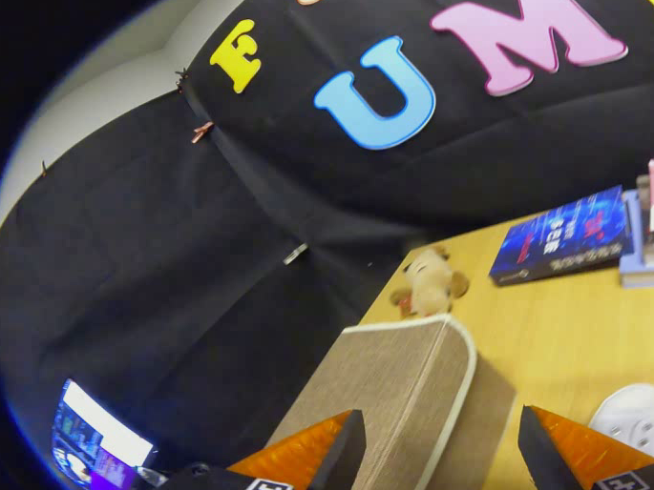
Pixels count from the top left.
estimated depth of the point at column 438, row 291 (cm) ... 59
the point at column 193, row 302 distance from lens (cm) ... 103
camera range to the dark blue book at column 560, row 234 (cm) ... 42
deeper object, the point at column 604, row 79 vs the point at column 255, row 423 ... point at column 255, row 423
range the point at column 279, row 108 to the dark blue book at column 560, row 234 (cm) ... 97
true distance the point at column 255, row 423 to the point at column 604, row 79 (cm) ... 150
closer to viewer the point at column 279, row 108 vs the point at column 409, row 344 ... point at column 409, row 344
